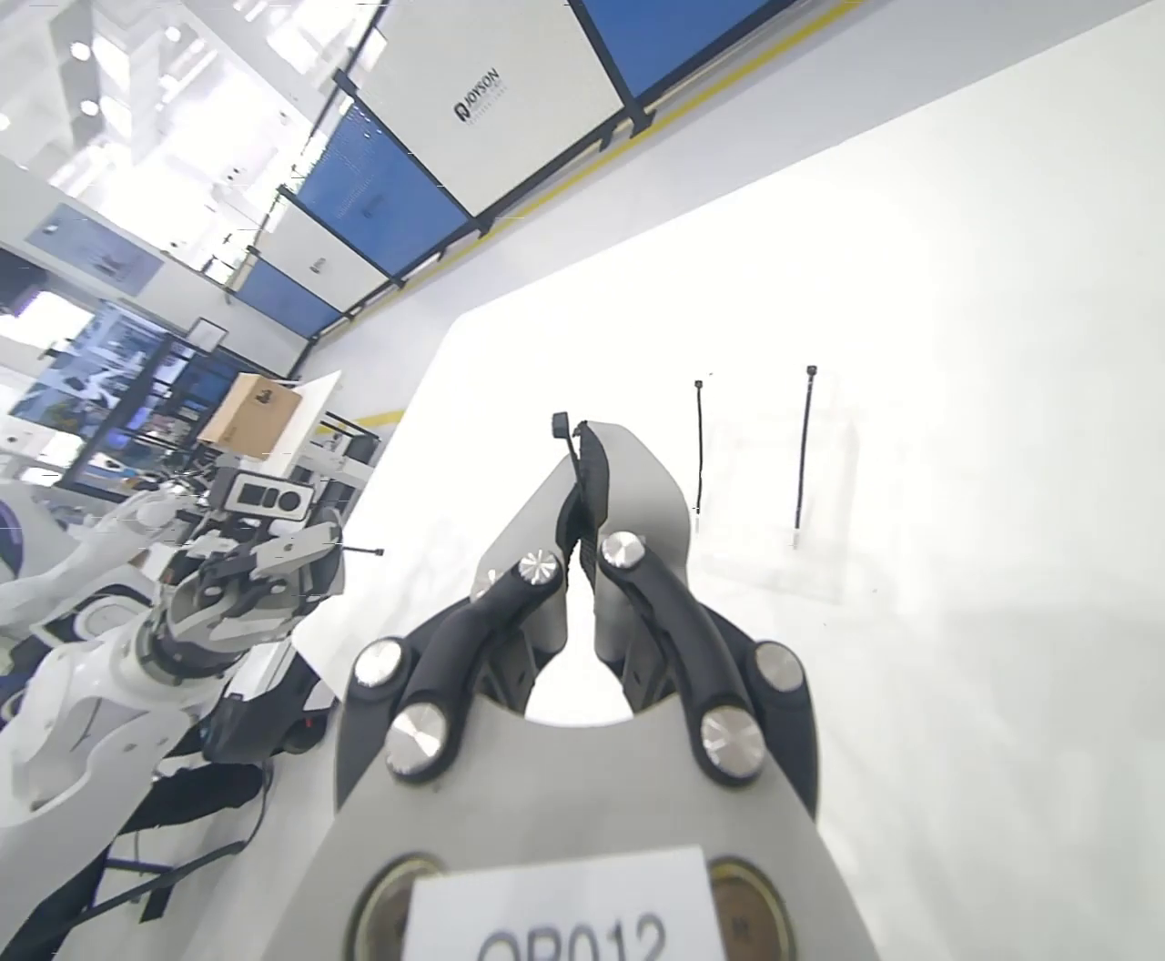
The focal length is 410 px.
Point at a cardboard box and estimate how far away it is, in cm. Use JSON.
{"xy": [257, 409], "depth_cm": 156.4}
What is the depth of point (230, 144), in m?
3.398
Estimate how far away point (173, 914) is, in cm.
167.1
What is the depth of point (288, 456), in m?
1.431
